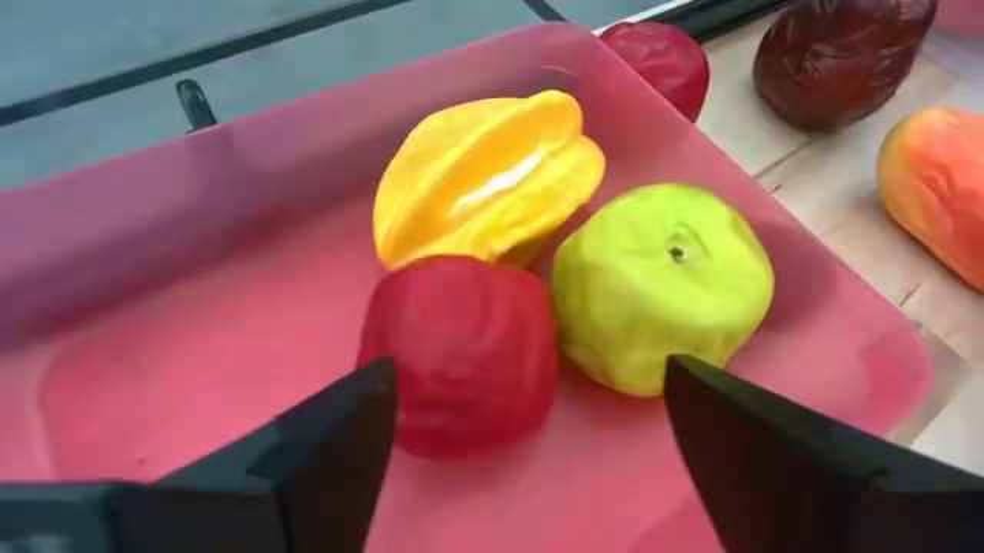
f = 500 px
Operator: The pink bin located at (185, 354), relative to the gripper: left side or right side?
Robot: left
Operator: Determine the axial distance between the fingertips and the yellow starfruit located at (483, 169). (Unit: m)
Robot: 0.085
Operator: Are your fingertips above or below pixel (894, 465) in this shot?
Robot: above
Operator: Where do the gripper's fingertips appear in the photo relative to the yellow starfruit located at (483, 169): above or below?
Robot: below
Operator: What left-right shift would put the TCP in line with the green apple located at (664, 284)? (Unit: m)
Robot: right: 0.039
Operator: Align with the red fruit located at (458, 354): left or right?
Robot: left
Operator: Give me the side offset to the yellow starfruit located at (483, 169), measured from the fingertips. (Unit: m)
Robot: left: 0.015
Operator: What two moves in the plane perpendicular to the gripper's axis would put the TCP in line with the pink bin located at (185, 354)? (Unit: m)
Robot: left: 0.127, down: 0.034
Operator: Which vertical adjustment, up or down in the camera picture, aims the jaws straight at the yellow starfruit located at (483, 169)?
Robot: up
